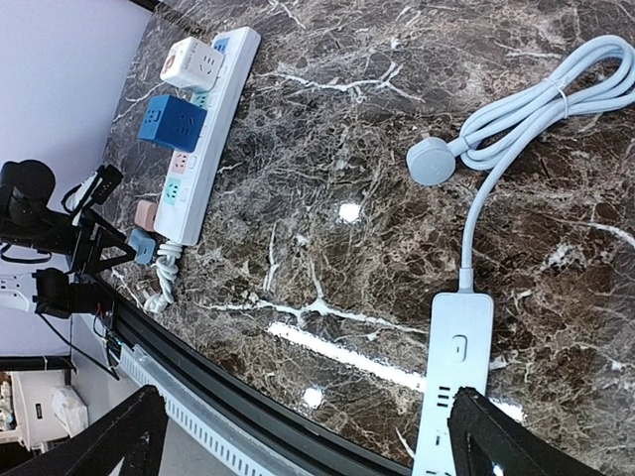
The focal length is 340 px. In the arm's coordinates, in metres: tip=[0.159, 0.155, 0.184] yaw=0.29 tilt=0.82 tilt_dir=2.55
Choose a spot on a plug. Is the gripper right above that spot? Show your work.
Plug: pixel (431, 159)
Spot straight below the gripper: (434, 339)
Error right in the picture ≈ 0.005 m
Error up in the picture ≈ 0.129 m
Picture right, in the arm's axes = (cos(yaw), sin(yaw)) = (cos(0.29), sin(0.29)) = (0.958, 0.286)
Picture up, in the arm's axes = (-sin(yaw), cos(yaw)) = (-0.286, 0.958)
Move = error right · picture right + error up · picture up = 0.005 · (0.958, 0.286) + 0.129 · (-0.286, 0.958) = (-0.032, 0.125) m
Goal = tip + move = (0.159, 0.155) + (-0.032, 0.125) = (0.127, 0.280) m
Distance to move = √((-0.032)² + 0.125²) = 0.129 m
Lined up (within 0.02 m)? 0.129 ≥ 0.02, so no
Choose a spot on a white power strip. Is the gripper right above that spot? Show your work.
White power strip: pixel (190, 176)
Spot straight below the gripper: (434, 339)
Error right in the picture ≈ -0.281 m
Error up in the picture ≈ 0.176 m
Picture right, in the arm's axes = (cos(yaw), sin(yaw)) = (cos(0.29), sin(0.29)) = (0.958, 0.286)
Picture up, in the arm's axes = (-sin(yaw), cos(yaw)) = (-0.286, 0.958)
Move = error right · picture right + error up · picture up = -0.281 · (0.958, 0.286) + 0.176 · (-0.286, 0.958) = (-0.320, 0.088) m
Goal = tip + move = (0.159, 0.155) + (-0.320, 0.088) = (-0.161, 0.243) m
Distance to move = √((-0.320)² + 0.088²) = 0.332 m
Lined up (within 0.02 m)? 0.332 ≥ 0.02, so no
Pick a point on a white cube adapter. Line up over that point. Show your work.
White cube adapter: pixel (192, 63)
Spot straight below the gripper: (434, 339)
Error right in the picture ≈ -0.245 m
Error up in the picture ≈ 0.306 m
Picture right, in the arm's axes = (cos(yaw), sin(yaw)) = (cos(0.29), sin(0.29)) = (0.958, 0.286)
Picture up, in the arm's axes = (-sin(yaw), cos(yaw)) = (-0.286, 0.958)
Move = error right · picture right + error up · picture up = -0.245 · (0.958, 0.286) + 0.306 · (-0.286, 0.958) = (-0.322, 0.223) m
Goal = tip + move = (0.159, 0.155) + (-0.322, 0.223) = (-0.163, 0.378) m
Distance to move = √((-0.322)² + 0.223²) = 0.392 m
Already lined up (within 0.02 m)? 0.392 ≥ 0.02, so no
